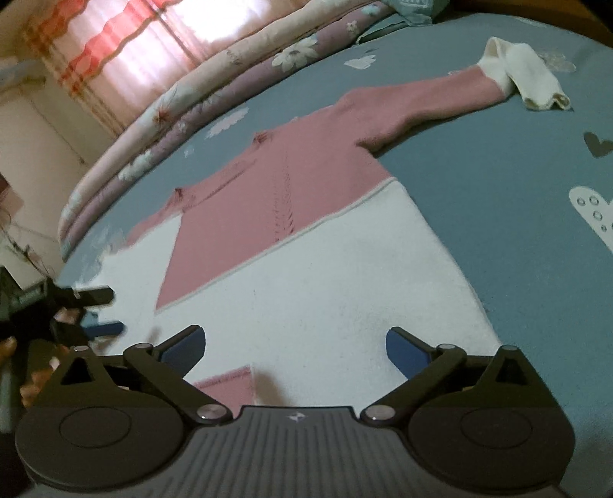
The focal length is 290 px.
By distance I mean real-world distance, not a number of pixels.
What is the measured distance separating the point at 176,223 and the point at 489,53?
52.7 centimetres

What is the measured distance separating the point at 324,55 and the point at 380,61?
14.90 inches

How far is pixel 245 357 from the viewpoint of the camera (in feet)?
0.613

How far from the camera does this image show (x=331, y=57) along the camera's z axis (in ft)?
2.283

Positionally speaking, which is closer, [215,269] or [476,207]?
[476,207]

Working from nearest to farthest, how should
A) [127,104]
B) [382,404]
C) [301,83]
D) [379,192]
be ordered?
[382,404]
[379,192]
[301,83]
[127,104]

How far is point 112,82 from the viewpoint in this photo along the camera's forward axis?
1708 millimetres

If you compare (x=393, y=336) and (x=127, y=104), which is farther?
(x=127, y=104)

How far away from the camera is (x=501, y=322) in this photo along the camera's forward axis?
0.118 meters

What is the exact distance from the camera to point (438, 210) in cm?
18.1

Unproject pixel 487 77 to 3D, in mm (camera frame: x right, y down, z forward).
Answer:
(220, -217, 225)

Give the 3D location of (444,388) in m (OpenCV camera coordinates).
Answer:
(0.043, 0.037, 0.071)

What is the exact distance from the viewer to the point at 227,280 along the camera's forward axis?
250 mm

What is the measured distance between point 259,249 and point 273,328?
0.284ft

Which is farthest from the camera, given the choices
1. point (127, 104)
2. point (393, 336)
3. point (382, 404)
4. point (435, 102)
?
point (127, 104)

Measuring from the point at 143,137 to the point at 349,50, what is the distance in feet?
2.553

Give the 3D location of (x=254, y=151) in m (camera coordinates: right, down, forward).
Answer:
(-0.071, -0.176, 0.422)

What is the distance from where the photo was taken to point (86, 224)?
1.029 meters

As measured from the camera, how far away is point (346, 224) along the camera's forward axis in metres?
0.212

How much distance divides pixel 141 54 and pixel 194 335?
2630 millimetres

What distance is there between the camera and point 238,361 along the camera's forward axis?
188 millimetres

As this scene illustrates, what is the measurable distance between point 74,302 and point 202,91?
87.2 centimetres

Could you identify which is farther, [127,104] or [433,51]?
[127,104]
